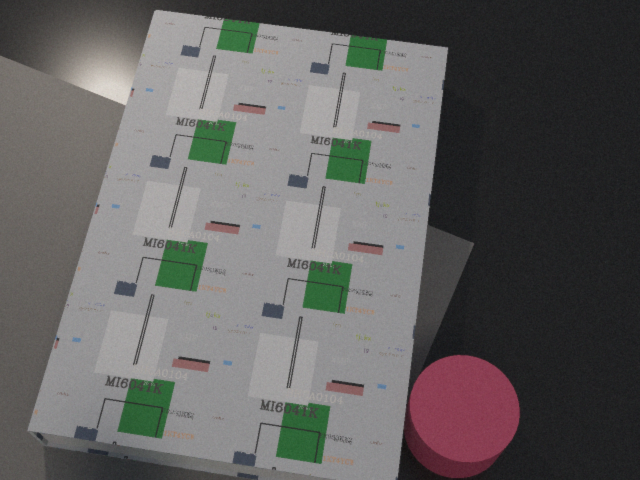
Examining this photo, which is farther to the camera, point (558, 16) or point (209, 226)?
point (558, 16)

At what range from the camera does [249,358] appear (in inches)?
16.89

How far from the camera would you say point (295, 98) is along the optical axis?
495 millimetres

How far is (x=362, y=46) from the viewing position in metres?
0.511

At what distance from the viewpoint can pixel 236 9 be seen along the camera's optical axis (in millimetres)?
560

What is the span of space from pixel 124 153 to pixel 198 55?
0.073 m

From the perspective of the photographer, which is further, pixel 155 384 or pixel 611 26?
pixel 611 26

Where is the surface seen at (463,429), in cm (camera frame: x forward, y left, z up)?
(41.1, -6.5, -8.5)

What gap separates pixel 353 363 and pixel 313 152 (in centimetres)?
11.8

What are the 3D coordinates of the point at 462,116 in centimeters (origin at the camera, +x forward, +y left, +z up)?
(52.7, -8.2, 7.1)

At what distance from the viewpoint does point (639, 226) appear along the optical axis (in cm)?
49.6

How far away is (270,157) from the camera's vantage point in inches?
18.83

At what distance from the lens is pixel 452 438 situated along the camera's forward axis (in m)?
0.409

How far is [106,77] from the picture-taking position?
53.7cm

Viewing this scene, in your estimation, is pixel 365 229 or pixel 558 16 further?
pixel 558 16

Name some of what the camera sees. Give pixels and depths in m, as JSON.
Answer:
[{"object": "book", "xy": [253, 257], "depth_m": 0.452}]

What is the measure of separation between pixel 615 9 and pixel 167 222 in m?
0.309

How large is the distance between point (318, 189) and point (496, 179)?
106mm
